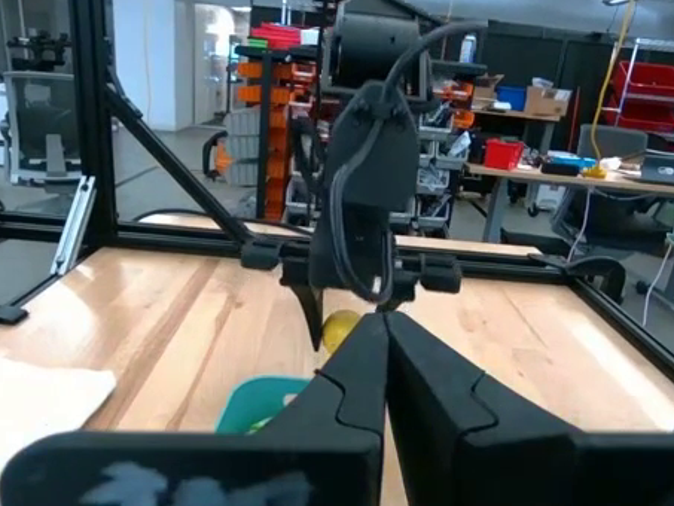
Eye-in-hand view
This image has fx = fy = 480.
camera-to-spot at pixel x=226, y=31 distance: 4.630 m
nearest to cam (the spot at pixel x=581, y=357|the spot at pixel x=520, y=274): the spot at pixel x=581, y=357
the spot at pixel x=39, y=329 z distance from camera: 0.485 m
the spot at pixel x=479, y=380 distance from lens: 0.071 m
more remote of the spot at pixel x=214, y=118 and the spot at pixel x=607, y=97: the spot at pixel x=214, y=118
